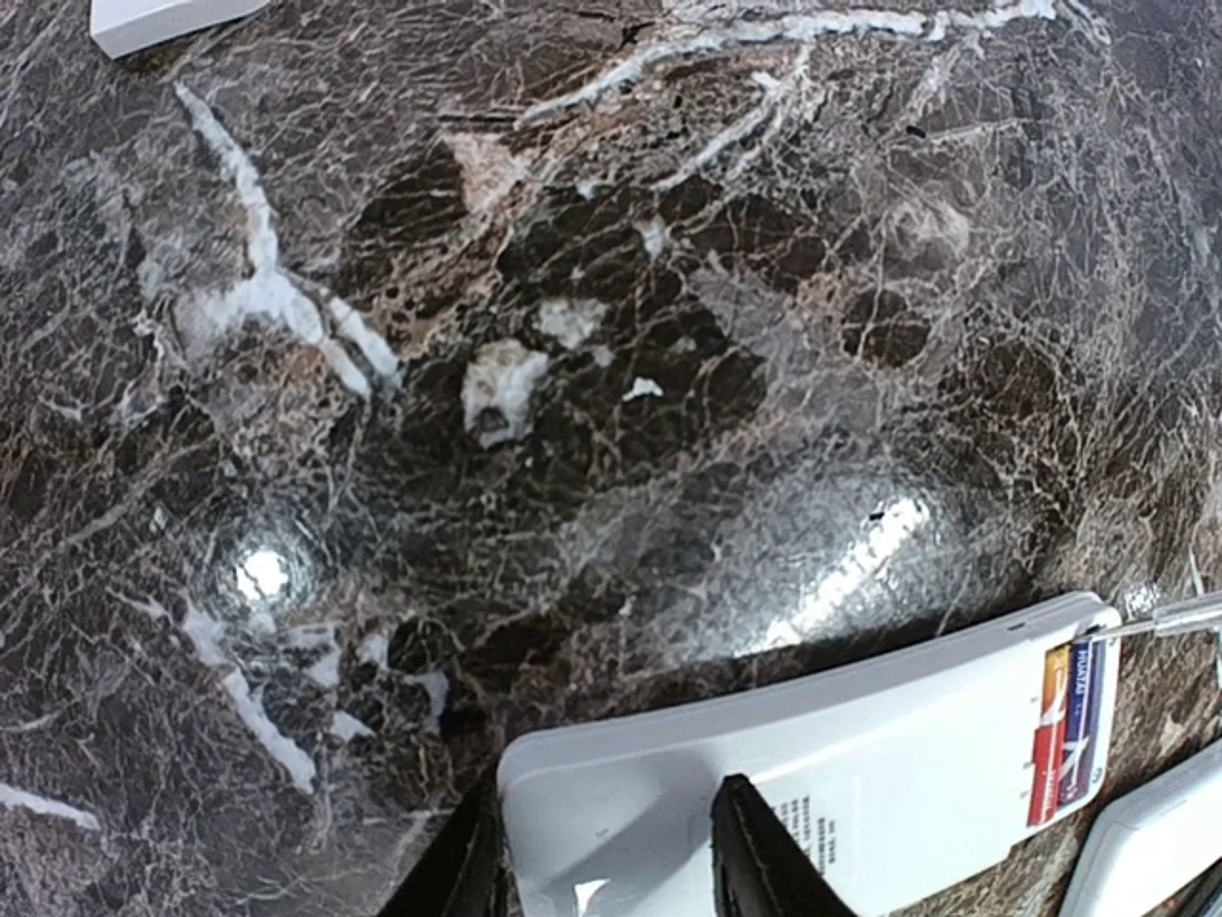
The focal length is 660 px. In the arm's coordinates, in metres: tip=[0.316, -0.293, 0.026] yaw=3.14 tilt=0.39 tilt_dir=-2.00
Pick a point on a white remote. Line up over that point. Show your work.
White remote: pixel (125, 27)
Spot straight below the gripper: (610, 808)
Error right in the picture ≈ -0.082 m
Error up in the picture ≈ 0.134 m
Picture right, in the arm's axes = (cos(yaw), sin(yaw)) = (cos(3.14), sin(3.14)) = (-1.000, 0.002)
Picture up, in the arm's axes = (-sin(yaw), cos(yaw)) = (-0.002, -1.000)
Move = error right × picture right + error up × picture up = -0.082 × (-1.000, 0.002) + 0.134 × (-0.002, -1.000) = (0.082, -0.134) m
New position = tip + move = (0.316, -0.293) + (0.082, -0.134) = (0.398, -0.427) m
Distance to move = √(0.082² + (-0.134)²) = 0.157 m
Lined up before the move (within 0.02 m)? 0.157 ≥ 0.02, so no
